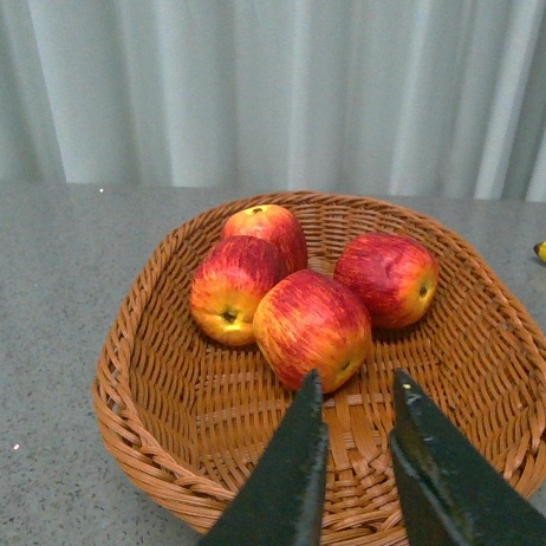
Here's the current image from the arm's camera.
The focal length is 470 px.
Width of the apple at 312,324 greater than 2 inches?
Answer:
yes
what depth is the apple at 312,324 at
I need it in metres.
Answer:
0.259 metres
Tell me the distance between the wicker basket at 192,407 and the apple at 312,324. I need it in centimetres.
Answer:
9.2 centimetres
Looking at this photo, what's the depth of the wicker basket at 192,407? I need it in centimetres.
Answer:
28.2 centimetres
